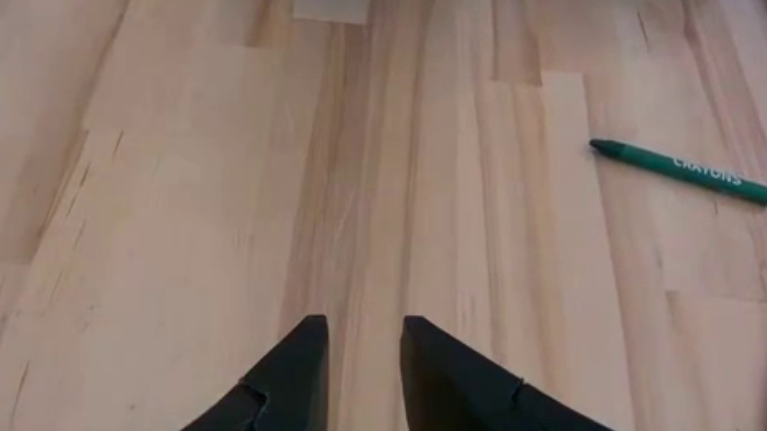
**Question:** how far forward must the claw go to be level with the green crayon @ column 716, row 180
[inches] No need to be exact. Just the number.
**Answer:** 6

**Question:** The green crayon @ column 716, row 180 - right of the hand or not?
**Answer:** Yes.

